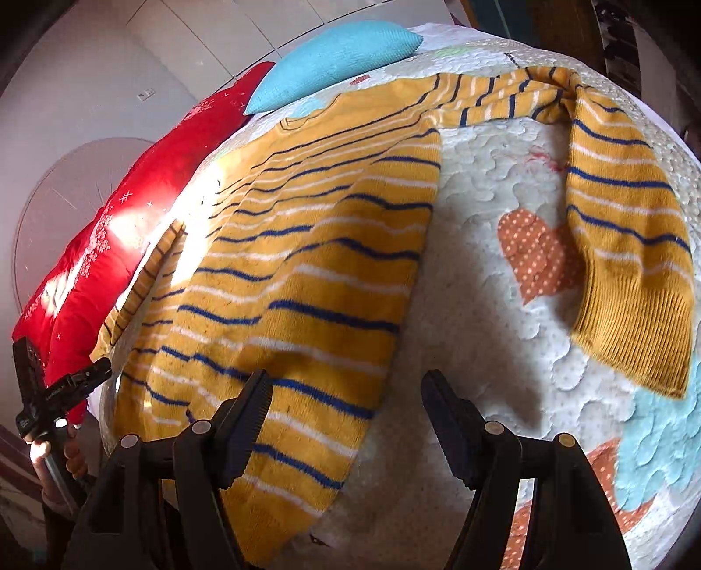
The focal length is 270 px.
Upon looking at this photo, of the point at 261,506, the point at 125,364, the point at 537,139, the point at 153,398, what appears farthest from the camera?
the point at 125,364

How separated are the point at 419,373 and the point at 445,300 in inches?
1.55

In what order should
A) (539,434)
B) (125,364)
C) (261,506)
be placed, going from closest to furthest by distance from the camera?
(539,434) → (261,506) → (125,364)

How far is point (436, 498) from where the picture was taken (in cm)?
8.9

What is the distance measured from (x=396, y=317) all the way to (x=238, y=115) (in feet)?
3.07

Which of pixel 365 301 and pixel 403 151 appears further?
pixel 403 151

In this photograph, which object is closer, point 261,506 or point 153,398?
point 261,506

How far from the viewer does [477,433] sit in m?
0.07

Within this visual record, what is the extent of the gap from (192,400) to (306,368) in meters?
0.10

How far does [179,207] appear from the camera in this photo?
0.51m

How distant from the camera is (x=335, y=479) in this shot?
4.33 inches

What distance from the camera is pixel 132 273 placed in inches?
19.81

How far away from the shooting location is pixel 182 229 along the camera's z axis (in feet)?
1.29

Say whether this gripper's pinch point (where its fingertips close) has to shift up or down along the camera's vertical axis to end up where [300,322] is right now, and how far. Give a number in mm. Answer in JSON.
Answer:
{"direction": "up", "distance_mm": 26}

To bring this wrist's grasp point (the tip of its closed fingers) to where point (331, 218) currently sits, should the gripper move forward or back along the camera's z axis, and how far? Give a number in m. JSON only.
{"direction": "forward", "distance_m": 0.034}

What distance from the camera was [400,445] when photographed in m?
0.11

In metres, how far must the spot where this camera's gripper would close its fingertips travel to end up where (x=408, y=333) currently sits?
0.04

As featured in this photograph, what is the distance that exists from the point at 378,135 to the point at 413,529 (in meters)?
0.30

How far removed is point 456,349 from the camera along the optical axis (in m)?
0.12

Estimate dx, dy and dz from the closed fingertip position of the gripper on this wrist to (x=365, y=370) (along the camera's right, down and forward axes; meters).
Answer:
(0.008, -0.004, -0.003)

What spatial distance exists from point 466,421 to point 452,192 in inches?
5.71

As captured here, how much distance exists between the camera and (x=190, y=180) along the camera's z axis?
0.59 meters

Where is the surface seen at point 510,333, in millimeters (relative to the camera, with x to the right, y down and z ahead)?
(75, 14, 106)

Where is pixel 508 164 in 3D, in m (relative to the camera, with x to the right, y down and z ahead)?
(0.116, -0.098, 0.148)

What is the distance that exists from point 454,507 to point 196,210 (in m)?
0.53

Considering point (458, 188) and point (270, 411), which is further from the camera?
point (458, 188)

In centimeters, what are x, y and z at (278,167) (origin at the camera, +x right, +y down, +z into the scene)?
(-8.4, -16.7, 29.9)
